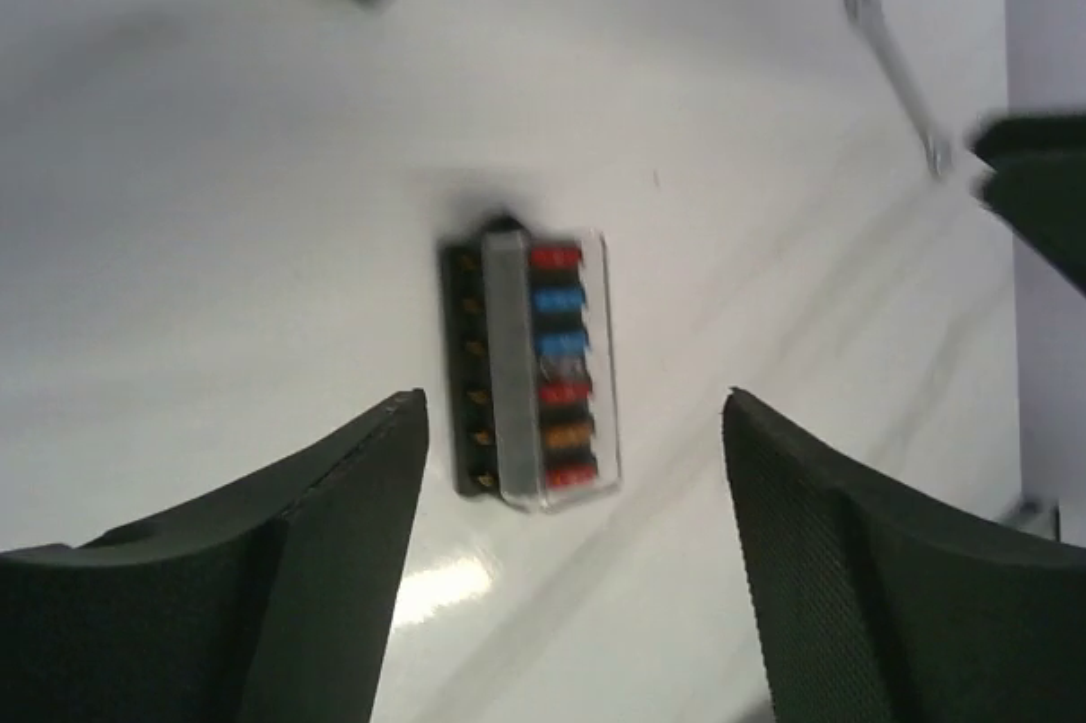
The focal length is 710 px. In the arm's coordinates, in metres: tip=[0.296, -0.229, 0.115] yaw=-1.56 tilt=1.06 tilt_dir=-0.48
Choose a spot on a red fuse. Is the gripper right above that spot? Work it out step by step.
Red fuse: at (544, 257)
Going straight down, the gripper lands at: (344, 370)
Error right in the image ≈ 0.054 m
Error up in the image ≈ 0.038 m
Image right, in the arm's axes = (cos(yaw), sin(yaw)) = (cos(-1.56), sin(-1.56)) = (0.011, -1.000)
Image up, in the arm's axes = (-sin(yaw), cos(yaw)) = (1.000, 0.011)
Move = error right × image right + error up × image up = 0.054 × (0.011, -1.000) + 0.038 × (1.000, 0.011) = (0.039, -0.054) m
Target = tip + move = (0.296, -0.229) + (0.039, -0.054) = (0.335, -0.283) m
Distance to move = √(0.039² + (-0.054)²) = 0.067 m
Lined up (within 0.02 m)? 0.067 ≥ 0.02, so no
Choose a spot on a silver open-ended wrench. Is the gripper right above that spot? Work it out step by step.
Silver open-ended wrench: at (864, 2)
Going straight down, the gripper lands at: (344, 370)
Error right in the image ≈ 0.333 m
Error up in the image ≈ 0.218 m
Image right, in the arm's axes = (cos(yaw), sin(yaw)) = (cos(-1.56), sin(-1.56)) = (0.011, -1.000)
Image up, in the arm's axes = (-sin(yaw), cos(yaw)) = (1.000, 0.011)
Move = error right × image right + error up × image up = 0.333 × (0.011, -1.000) + 0.218 × (1.000, 0.011) = (0.222, -0.331) m
Target = tip + move = (0.296, -0.229) + (0.222, -0.331) = (0.518, -0.560) m
Distance to move = √(0.222² + (-0.331)²) = 0.399 m
Lined up (within 0.02 m)? 0.399 ≥ 0.02, so no
